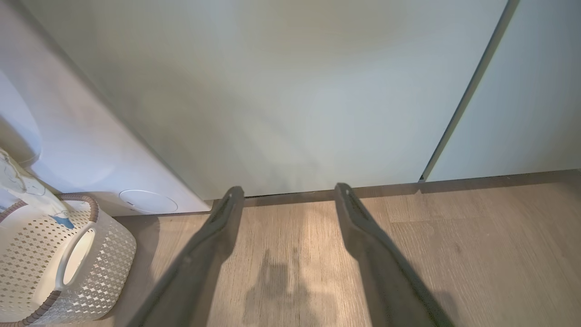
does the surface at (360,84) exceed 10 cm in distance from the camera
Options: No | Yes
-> Yes
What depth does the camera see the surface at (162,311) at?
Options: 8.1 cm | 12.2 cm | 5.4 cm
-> 5.4 cm
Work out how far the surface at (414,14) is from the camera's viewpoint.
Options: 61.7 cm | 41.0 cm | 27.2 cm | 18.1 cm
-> 18.1 cm
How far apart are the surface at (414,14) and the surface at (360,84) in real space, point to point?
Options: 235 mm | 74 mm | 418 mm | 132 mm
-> 74 mm
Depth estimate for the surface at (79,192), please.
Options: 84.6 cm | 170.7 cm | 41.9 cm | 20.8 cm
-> 41.9 cm
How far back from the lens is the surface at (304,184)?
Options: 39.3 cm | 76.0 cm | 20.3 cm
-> 39.3 cm
